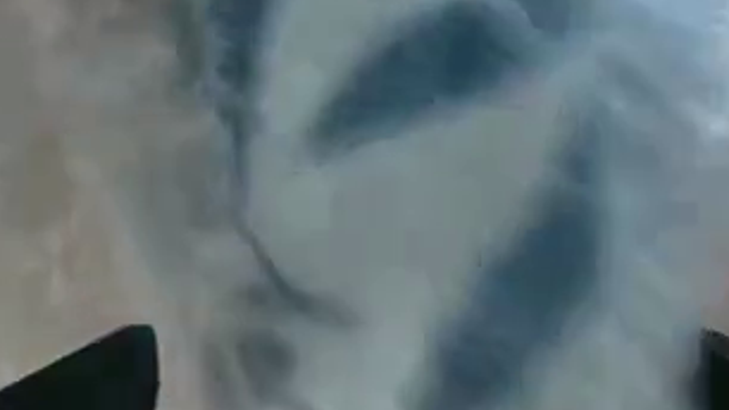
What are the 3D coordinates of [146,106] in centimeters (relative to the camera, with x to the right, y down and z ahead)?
(-4.4, -2.0, 15.6)

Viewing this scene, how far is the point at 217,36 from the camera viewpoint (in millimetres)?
149

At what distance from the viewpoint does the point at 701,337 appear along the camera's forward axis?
4.01 inches

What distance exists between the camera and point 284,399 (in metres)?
0.161

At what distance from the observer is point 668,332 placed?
0.148m

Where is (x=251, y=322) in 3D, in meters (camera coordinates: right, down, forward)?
(-0.023, 0.025, 0.160)

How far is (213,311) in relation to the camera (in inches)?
6.36

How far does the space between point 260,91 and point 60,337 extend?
0.237 feet

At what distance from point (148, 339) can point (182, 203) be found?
0.061 m

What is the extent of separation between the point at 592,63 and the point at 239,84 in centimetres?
6.5

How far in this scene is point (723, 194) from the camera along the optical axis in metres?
0.142

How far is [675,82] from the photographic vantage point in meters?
0.138

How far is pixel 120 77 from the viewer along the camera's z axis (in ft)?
0.510

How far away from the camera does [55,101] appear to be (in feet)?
0.519

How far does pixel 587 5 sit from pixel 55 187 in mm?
111

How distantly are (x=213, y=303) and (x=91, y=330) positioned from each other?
0.096ft

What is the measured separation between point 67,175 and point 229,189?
36mm

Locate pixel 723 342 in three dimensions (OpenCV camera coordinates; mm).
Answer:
(46, 18, 98)
